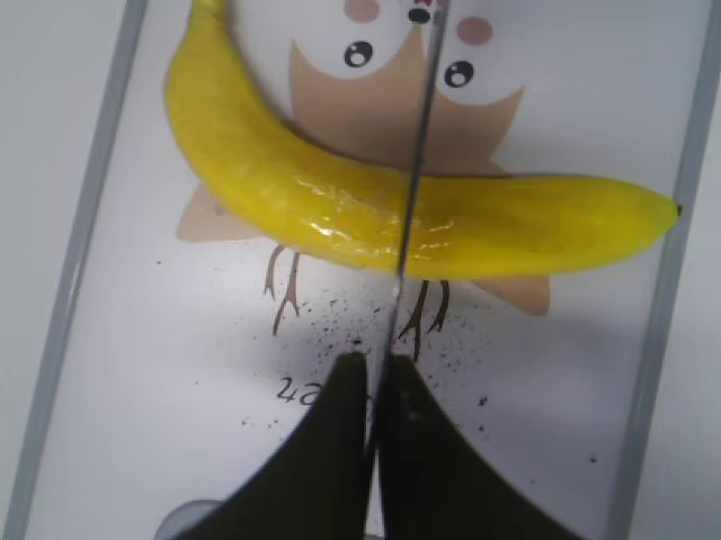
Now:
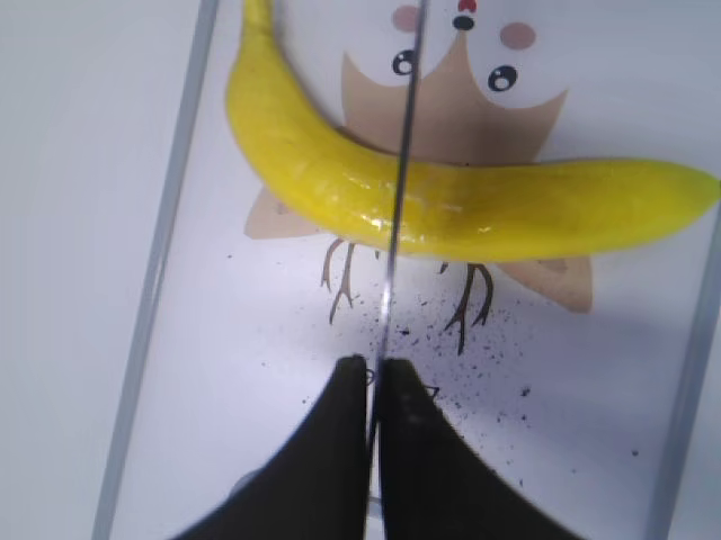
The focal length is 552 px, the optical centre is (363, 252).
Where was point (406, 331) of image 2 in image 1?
[357, 340]
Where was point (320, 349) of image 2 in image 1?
[263, 363]
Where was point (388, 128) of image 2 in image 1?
[338, 123]
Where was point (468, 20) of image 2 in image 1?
[423, 13]
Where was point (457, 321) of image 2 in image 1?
[412, 327]
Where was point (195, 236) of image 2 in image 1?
[119, 239]
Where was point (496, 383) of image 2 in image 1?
[452, 393]
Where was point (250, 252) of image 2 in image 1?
[185, 257]
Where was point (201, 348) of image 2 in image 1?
[127, 365]
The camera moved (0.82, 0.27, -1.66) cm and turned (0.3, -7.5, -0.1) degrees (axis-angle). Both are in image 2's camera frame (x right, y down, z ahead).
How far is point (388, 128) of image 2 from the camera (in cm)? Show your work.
Same point in image 1: (338, 123)
Lens distortion: small
Corrected for the turn = (338, 123) rotated by (-0.3, 7.5, 0.1) degrees = (411, 126)
Parallax in x = 411 − 388 = 23 px
Pixels from centre = 411 − 363 = 48 px
Depth = (focal length × move right − pixels from centre × move ahead) ÷ parallax = (552 × 0.82 − 48 × (-1.66)) ÷ 23 = (452.64 − (-79.68)) ÷ 23 = 532.32 ÷ 23 = 23.1 cm
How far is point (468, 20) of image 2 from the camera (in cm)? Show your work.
Same point in image 1: (423, 13)
Lens distortion: small
Corrected for the turn = (423, 13) rotated by (-0.3, 7.5, 0.1) degrees = (498, 11)
Parallax in x = 498 − 468 = 30 px
Pixels from centre = 498 − 363 = 135 px
Depth = (focal length × move right − pixels from centre × move ahead) ÷ parallax = (552 × 0.82 − 135 × (-1.66)) ÷ 30 = (452.64 − (-224.1)) ÷ 30 = 676.74 ÷ 30 = 22.6 cm
